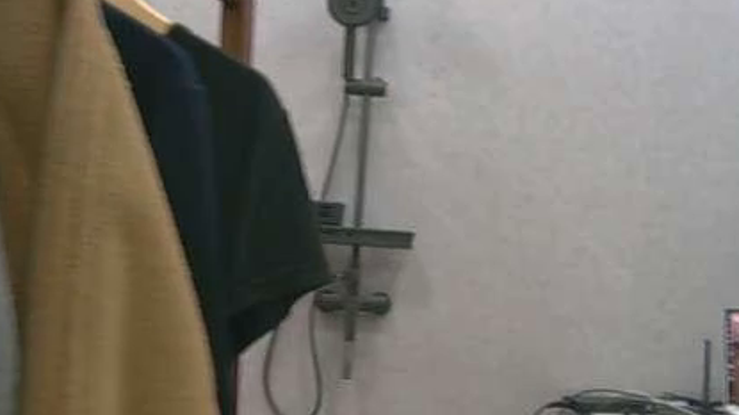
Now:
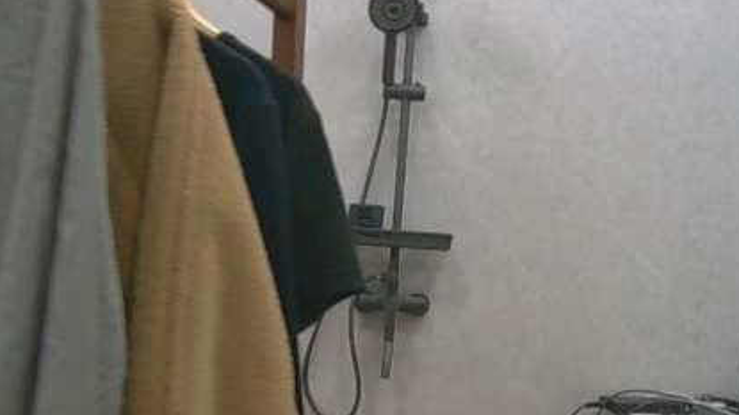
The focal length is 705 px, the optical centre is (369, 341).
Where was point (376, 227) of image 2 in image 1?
[336, 224]
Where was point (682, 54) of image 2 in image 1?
[644, 52]
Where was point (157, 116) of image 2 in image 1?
[53, 98]
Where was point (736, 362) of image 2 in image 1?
[697, 361]
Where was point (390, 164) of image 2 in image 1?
[351, 161]
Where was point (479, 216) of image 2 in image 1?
[442, 214]
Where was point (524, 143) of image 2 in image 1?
[486, 140]
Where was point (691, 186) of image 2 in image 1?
[653, 184]
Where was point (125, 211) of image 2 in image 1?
[18, 201]
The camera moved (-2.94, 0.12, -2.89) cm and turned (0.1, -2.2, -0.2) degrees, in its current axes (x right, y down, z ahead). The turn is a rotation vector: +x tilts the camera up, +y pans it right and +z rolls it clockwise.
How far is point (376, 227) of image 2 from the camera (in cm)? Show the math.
Match in image 1: (336, 224)
Lens distortion: small
Corrected for the turn = (336, 224) rotated by (-0.1, 2.2, 0.2) degrees = (364, 225)
Disparity in x = 364 - 376 = -12 px
Pixels from centre = 364 - 369 = -5 px
Depth = (focal length · move right - pixels from centre · move ahead) / disparity = (705 · (-2.94) - (-5) · (-2.89)) / (-12) = (-2072.7 - 14.45) / (-12) = -2087.15 / (-12) = 173.9 cm
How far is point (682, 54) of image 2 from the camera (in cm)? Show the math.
Match in image 1: (644, 52)
Lens distortion: small
Corrected for the turn = (644, 52) rotated by (-0.1, 2.2, 0.2) degrees = (676, 50)
Disparity in x = 676 - 682 = -6 px, too small to triangulate
Estimated depth ≈ 176.0 cm
